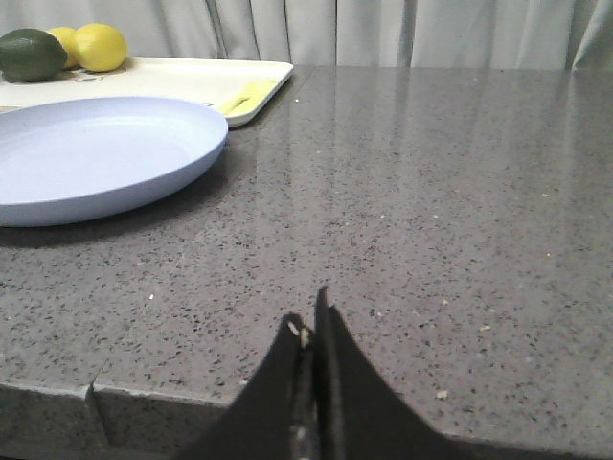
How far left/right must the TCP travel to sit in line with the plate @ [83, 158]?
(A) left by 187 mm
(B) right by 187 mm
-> A
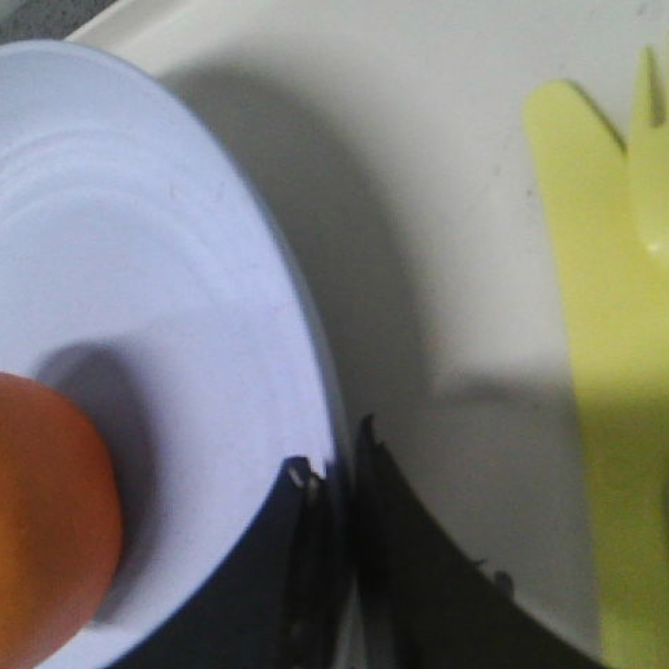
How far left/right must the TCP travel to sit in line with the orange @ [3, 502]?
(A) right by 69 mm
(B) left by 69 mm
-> B
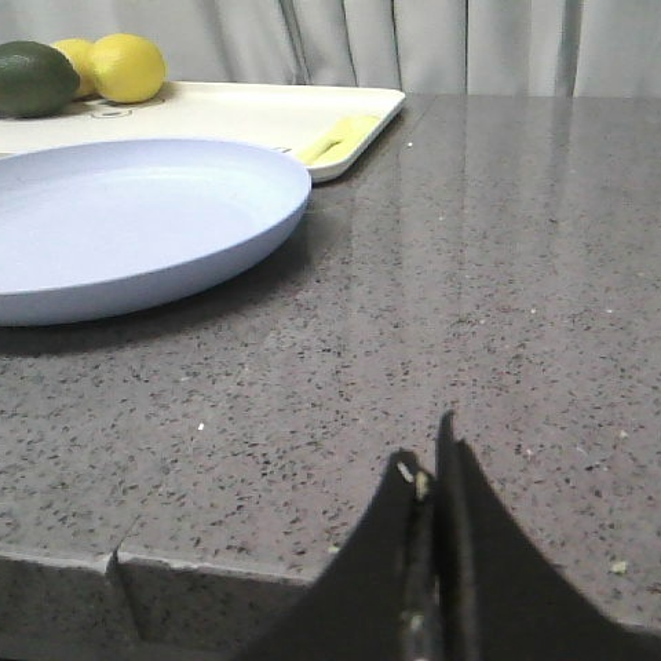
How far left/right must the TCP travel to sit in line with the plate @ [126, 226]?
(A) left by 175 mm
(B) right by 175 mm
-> A
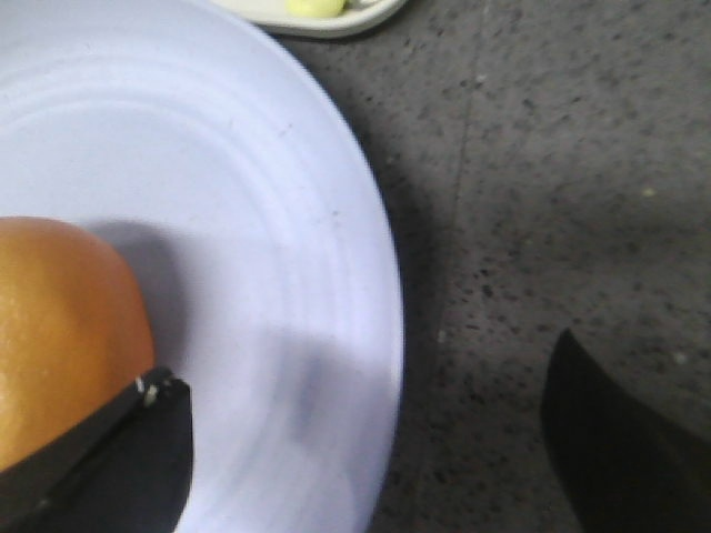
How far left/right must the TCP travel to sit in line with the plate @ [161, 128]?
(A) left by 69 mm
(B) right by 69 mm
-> A
